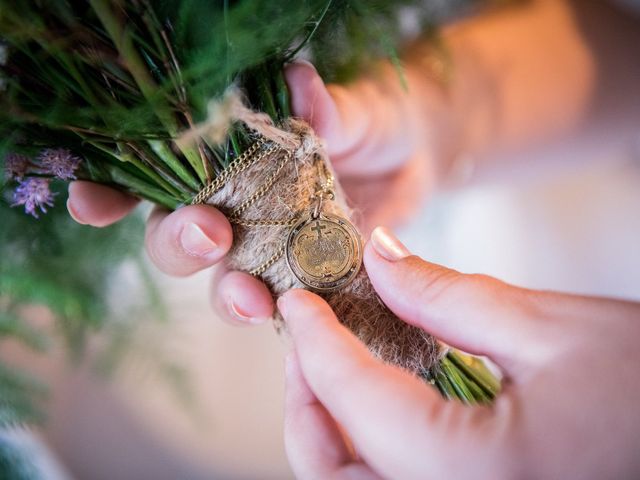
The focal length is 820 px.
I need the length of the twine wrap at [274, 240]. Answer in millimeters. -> 89 mm
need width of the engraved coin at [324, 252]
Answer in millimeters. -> 22 mm
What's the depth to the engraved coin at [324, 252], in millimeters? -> 228 mm
